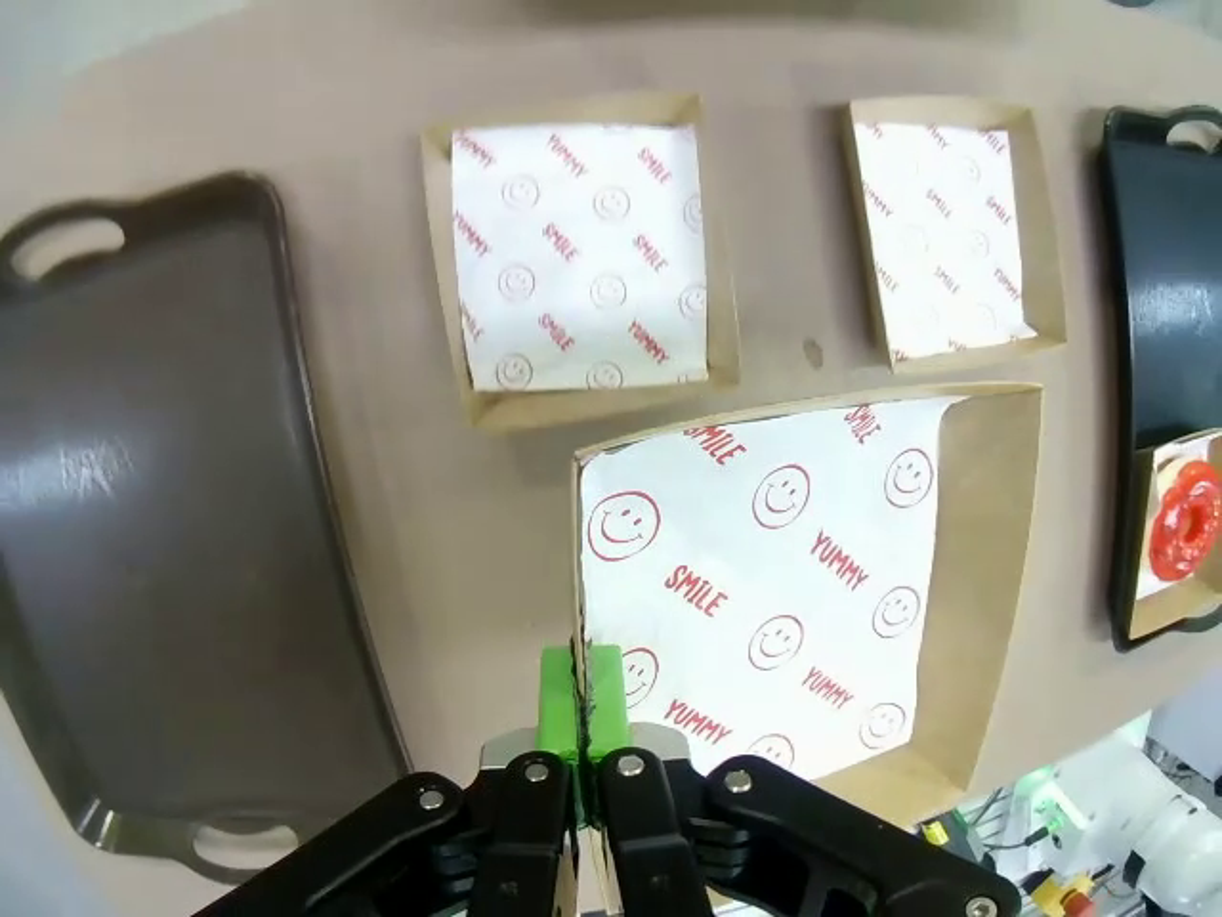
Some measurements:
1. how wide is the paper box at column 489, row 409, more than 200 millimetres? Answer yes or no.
no
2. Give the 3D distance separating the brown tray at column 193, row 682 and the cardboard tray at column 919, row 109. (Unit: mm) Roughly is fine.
about 527 millimetres
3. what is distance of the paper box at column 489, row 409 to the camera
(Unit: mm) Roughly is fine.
about 329 millimetres
